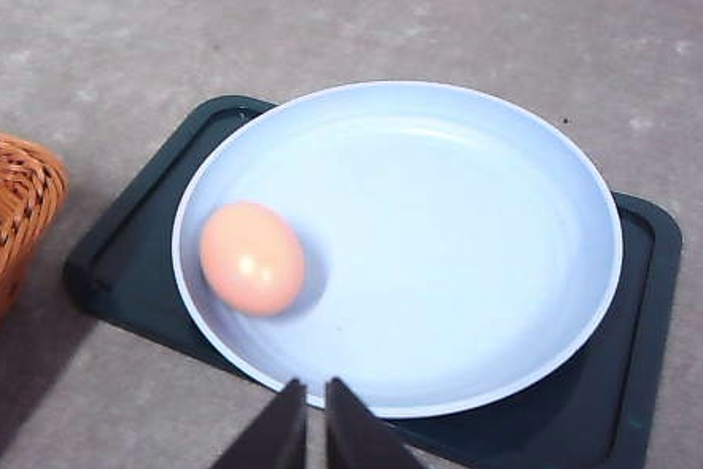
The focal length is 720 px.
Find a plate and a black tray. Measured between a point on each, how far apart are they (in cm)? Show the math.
Plate: pixel (455, 224), depth ≈ 34.9 cm
Black tray: pixel (565, 439), depth ≈ 28.2 cm
Difference in the image plane ≈ 8.9 cm
Depth difference = 34.9 − 28.2 = 6.7 cm
Total distance = √(difference in the image plane² + depth difference²) = √(8.9² + 6.7²) = 11.1 cm
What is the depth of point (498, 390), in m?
0.27
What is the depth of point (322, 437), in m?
0.11
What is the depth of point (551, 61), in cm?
44.9
